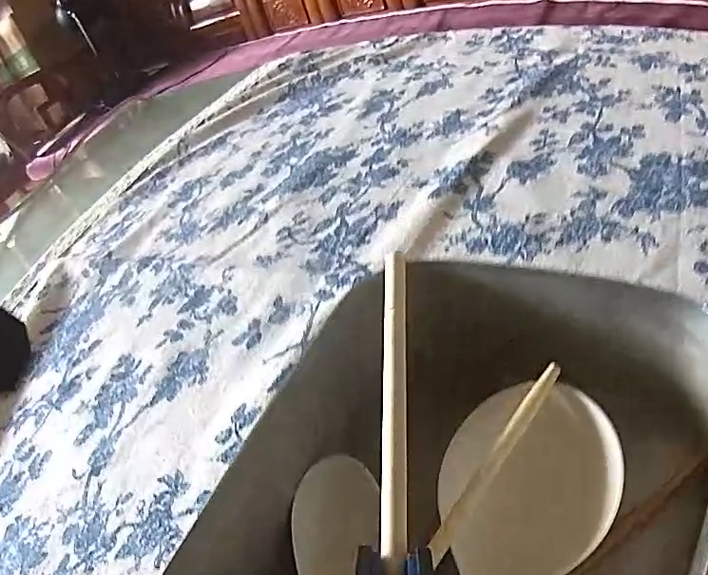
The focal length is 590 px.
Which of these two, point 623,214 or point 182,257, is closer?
point 623,214

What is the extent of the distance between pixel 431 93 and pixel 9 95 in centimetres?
145.1

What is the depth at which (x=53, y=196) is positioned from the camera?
0.65 m

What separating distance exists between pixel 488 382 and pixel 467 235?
0.340 feet

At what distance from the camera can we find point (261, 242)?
1.151 ft

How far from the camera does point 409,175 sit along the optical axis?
354 millimetres

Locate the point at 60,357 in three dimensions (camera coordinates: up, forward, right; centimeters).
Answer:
(-3.7, 34.7, -19.1)

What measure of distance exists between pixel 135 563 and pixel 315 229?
0.679ft

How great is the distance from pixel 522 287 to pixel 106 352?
0.25 metres

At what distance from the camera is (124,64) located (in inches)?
62.92

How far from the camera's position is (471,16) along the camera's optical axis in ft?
3.30

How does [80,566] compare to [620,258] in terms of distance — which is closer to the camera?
[80,566]

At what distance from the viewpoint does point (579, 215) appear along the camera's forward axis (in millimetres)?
273

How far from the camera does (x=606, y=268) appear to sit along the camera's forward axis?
0.785 feet

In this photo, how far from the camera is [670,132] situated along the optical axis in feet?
1.02

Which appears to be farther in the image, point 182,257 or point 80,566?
point 182,257

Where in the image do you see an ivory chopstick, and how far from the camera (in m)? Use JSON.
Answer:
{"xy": [393, 392], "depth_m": 0.144}

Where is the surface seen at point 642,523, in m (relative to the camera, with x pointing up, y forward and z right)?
(-0.067, 0.150, 0.087)
